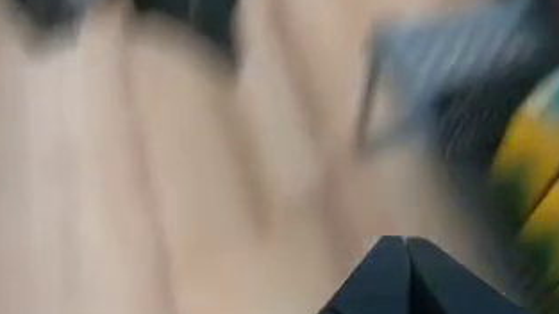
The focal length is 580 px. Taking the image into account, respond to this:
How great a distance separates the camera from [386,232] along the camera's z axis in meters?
0.454

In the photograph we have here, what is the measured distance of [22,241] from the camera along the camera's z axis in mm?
466

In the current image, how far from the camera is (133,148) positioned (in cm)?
50.7

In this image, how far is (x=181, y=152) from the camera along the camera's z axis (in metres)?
0.504

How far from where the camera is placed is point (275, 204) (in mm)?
472

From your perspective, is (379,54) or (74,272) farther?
(74,272)

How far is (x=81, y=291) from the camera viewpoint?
44.2 centimetres

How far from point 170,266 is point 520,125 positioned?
0.972 feet

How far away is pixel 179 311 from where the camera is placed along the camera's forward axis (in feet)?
1.405

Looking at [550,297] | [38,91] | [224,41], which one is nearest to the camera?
[550,297]

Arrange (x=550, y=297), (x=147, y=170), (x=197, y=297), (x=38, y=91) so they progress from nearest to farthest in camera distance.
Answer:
(x=550, y=297)
(x=197, y=297)
(x=147, y=170)
(x=38, y=91)

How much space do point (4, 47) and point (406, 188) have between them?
15.55 inches

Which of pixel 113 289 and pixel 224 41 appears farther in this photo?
pixel 113 289

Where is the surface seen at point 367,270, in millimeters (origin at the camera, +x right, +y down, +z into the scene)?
(13, 17, 86)

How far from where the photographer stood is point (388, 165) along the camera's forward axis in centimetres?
48.7

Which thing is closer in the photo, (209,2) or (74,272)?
(209,2)

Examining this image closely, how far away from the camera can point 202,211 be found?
0.472 m

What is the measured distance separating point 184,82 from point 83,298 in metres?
0.208

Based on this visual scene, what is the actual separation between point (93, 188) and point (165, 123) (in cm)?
8.0

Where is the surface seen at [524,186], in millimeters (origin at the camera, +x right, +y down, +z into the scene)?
(108, 13, 244)

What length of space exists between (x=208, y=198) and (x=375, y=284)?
0.403 m

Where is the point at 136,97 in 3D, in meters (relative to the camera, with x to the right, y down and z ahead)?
(-0.124, -0.053, 0.537)

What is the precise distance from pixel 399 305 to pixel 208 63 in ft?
1.647
